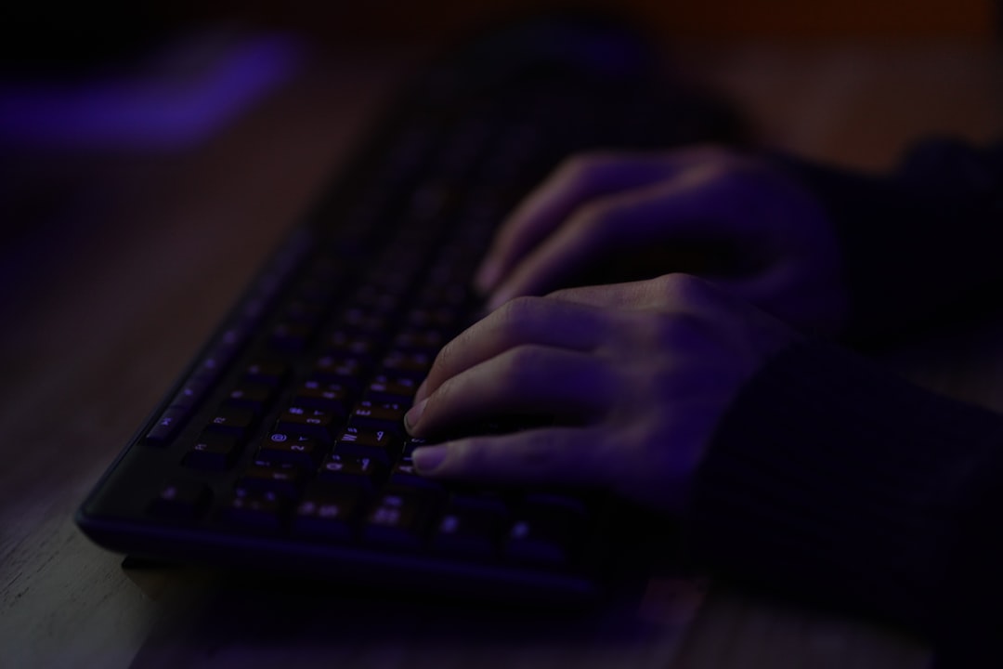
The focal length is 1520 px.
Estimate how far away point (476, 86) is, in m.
0.956
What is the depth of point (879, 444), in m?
0.546
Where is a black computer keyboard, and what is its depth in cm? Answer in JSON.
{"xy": [373, 340], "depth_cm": 66.1}
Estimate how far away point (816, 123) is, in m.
0.942
